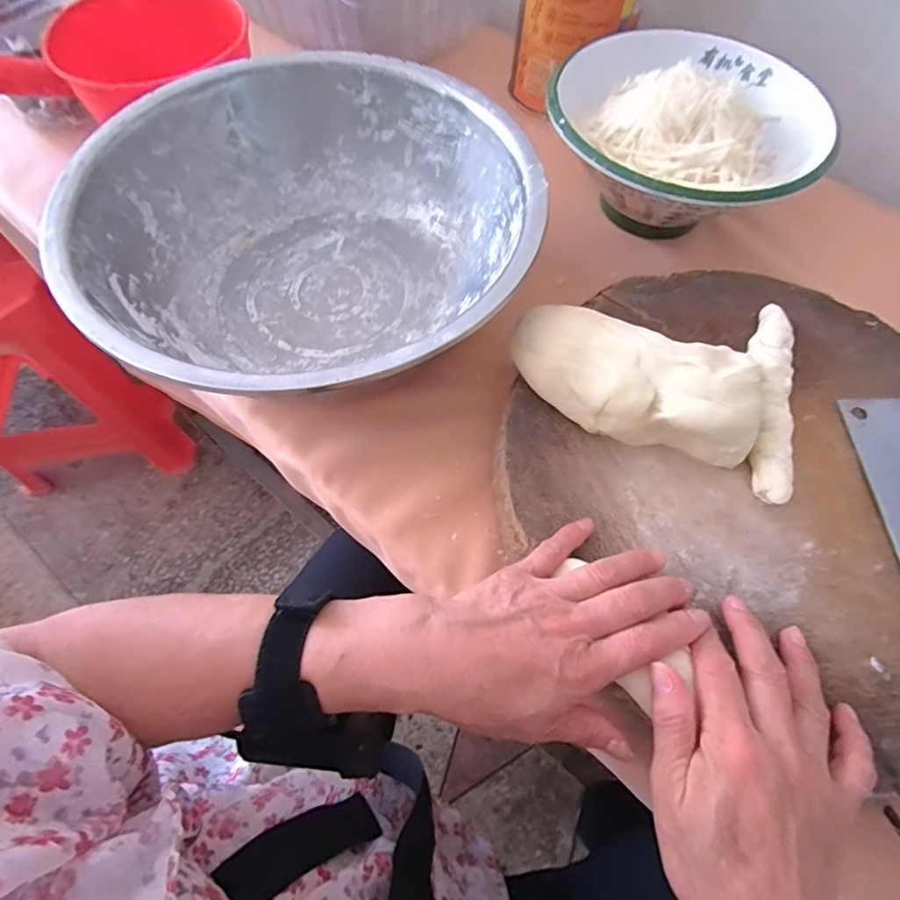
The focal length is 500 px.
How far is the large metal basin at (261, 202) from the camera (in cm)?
40.1
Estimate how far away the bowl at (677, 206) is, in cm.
46.0
